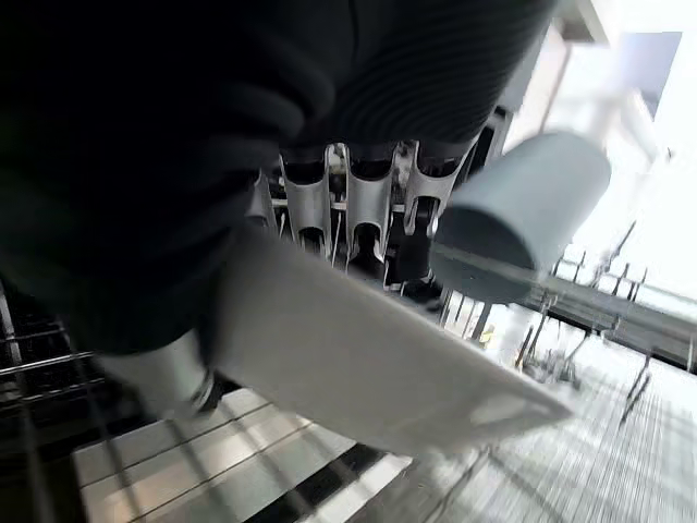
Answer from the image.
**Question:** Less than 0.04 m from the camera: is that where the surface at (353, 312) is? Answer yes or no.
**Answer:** no

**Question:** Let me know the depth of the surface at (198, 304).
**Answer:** 0.081 m

